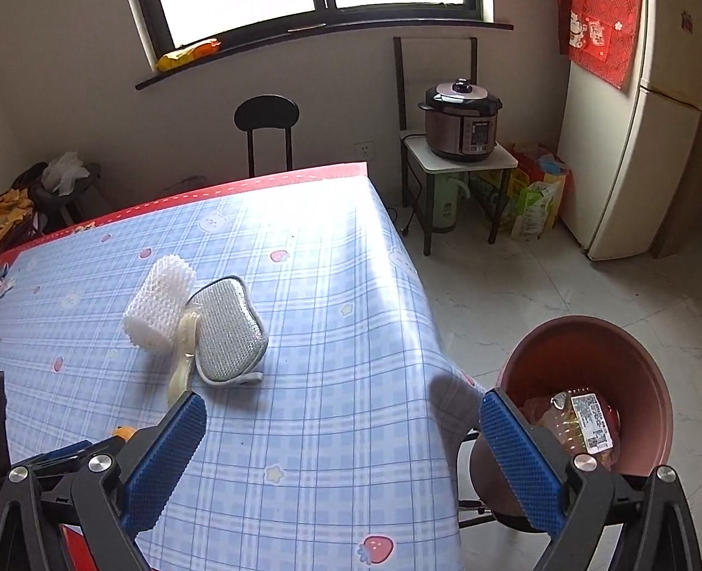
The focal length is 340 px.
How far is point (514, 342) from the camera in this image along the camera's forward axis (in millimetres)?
1111

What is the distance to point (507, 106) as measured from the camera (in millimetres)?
1313

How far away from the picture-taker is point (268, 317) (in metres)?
0.393

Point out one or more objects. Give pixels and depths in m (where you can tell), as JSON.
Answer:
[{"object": "brown round bin", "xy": [617, 347], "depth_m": 0.341}, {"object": "black chair", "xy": [267, 118], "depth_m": 0.963}, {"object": "pressure cooker", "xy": [460, 118], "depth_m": 0.990}, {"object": "labelled plastic packet", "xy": [587, 419], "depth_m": 0.318}, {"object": "cream fridge", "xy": [639, 110]}]

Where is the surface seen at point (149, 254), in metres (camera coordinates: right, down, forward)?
(-0.352, -0.056, 0.517)

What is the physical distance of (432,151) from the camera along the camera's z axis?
120.2 cm

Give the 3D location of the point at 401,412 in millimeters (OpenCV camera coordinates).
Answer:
(42, 104, 263)

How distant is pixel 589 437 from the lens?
299mm

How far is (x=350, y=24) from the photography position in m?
1.009

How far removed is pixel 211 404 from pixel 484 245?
1380 mm

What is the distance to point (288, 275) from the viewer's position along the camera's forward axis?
1.423 ft

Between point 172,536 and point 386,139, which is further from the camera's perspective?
point 386,139

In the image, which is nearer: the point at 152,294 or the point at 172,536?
the point at 172,536

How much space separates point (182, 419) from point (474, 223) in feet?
5.335

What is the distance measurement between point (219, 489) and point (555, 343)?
0.420m

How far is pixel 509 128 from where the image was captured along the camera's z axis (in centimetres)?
139.9

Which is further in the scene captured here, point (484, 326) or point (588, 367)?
point (484, 326)

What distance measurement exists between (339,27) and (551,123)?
1120mm
